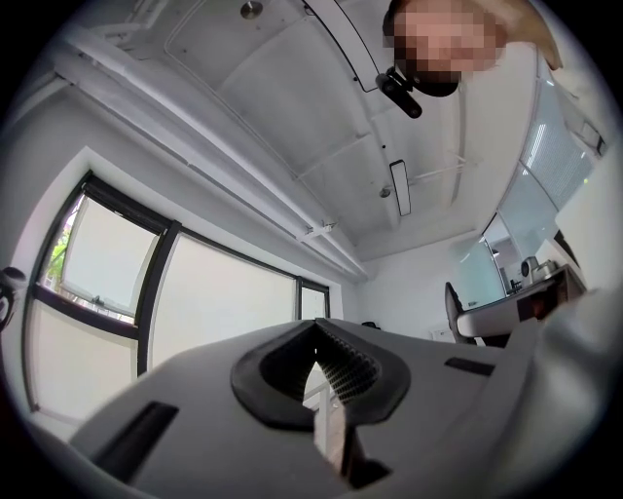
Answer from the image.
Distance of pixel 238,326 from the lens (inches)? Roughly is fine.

roughly 49 in

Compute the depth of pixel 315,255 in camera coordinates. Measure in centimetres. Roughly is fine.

roughly 214 cm

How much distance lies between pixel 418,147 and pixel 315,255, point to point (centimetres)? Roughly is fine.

roughly 246 cm

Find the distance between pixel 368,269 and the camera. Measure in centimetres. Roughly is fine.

roughly 350 cm

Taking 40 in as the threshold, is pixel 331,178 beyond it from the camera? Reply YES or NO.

YES

